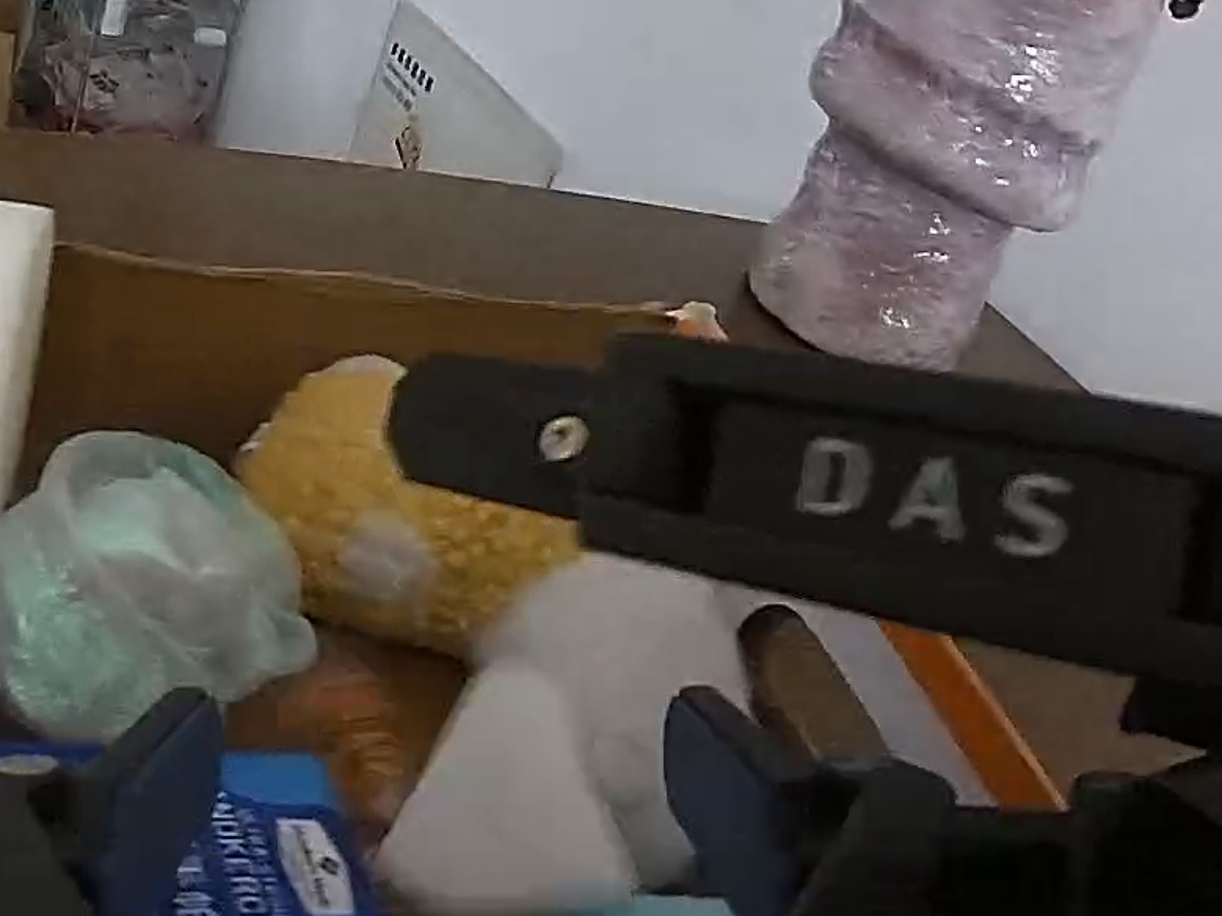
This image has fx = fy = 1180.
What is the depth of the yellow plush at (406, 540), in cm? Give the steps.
Actual span ≈ 6.3 cm
Edges: (273, 414), (489, 618)
Span in pixels = √((489 - 273)² + (618 - 414)²) = 297 px
Depth = focal length · actual span / span in pixels = 1180 · 6.3 / 297 = 25.0 cm
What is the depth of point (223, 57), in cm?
190.6
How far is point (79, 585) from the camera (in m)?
0.18
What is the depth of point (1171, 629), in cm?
6.6
